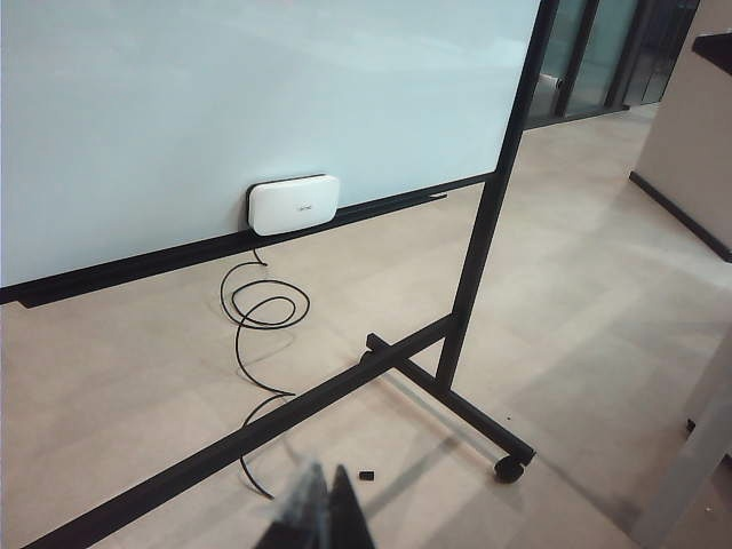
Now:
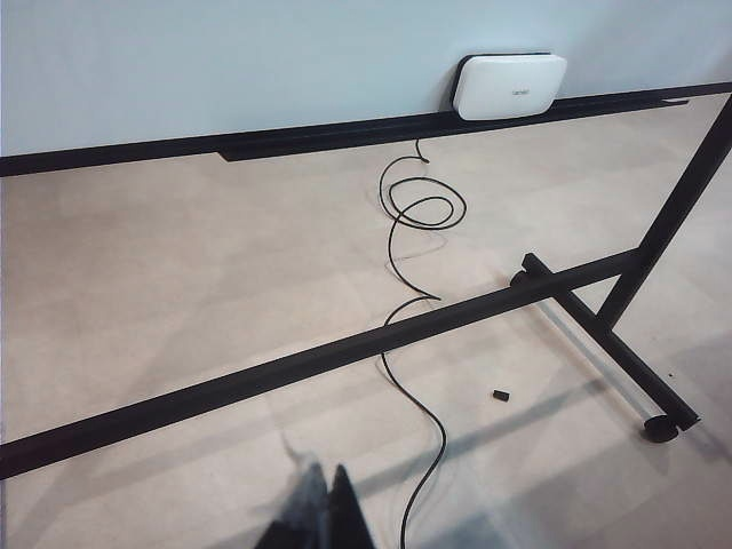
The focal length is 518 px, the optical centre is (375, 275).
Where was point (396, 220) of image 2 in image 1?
[240, 325]
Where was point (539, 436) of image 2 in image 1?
[407, 506]
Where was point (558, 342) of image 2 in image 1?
[410, 410]
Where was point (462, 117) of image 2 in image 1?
[259, 233]
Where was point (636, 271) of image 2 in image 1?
[456, 332]
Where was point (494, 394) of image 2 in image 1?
[360, 475]
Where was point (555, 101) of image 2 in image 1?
[337, 210]
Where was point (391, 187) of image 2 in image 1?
[233, 293]
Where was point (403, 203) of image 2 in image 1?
[246, 307]
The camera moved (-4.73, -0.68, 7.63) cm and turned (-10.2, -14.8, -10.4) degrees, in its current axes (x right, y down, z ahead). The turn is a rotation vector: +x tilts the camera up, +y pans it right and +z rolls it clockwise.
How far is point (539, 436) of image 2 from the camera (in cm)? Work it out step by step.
Same point in image 1: (407, 506)
Lens distortion: small
With the camera's turn undone = (407, 506) rotated by (10.2, 14.8, 10.4) degrees = (506, 423)
Parallax in x = 506 - 539 = -33 px
Pixels from centre = 506 - 375 = 131 px
Depth = (focal length * move right - pixels from centre * move ahead) / parallax = (518 * (-4.73) - 131 * 7.63) / (-33) = (-2450.14 - 999.53) / (-33) = -3449.67 / (-33) = 104.5 cm
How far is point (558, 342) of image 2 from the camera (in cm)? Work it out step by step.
Same point in image 1: (410, 410)
Lens distortion: small
With the camera's turn undone = (410, 410) rotated by (10.2, 14.8, 10.4) degrees = (529, 335)
Parallax in x = 529 - 558 = -29 px
Pixels from centre = 529 - 375 = 154 px
Depth = (focal length * move right - pixels from centre * move ahead) / parallax = (518 * (-4.73) - 154 * 7.63) / (-29) = (-2450.14 - 1175.02) / (-29) = -3625.16 / (-29) = 125.0 cm
